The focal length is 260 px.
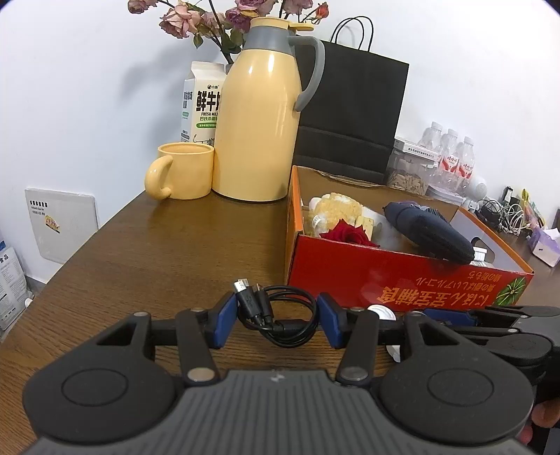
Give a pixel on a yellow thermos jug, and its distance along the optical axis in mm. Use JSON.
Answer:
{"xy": [258, 115], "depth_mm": 363}

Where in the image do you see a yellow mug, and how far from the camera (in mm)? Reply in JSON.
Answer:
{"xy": [181, 171], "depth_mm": 372}

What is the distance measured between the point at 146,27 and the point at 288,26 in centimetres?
45.8

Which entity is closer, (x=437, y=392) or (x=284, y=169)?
(x=437, y=392)

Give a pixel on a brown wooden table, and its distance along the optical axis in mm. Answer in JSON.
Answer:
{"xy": [158, 252], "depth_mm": 267}

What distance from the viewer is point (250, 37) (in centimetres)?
33.1

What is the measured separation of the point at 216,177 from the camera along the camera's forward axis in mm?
423

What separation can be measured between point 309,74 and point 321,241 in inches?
16.82

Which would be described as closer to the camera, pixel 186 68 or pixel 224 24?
pixel 224 24

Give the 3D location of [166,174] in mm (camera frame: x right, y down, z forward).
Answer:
(-174, -92, 370)

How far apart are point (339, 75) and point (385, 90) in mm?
103

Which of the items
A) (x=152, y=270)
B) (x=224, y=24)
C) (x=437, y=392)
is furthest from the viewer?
(x=224, y=24)

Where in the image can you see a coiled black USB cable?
(280, 315)

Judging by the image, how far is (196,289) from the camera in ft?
0.754

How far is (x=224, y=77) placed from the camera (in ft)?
1.397

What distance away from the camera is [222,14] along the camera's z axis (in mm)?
391

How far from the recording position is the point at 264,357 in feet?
0.584

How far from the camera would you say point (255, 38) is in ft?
1.076

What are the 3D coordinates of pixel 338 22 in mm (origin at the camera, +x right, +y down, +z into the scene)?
(146, -520, 476)

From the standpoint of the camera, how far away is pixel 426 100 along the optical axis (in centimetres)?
56.0

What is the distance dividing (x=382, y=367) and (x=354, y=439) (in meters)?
0.171

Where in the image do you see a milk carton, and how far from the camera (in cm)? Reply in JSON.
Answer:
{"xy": [202, 102], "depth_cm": 42.3}
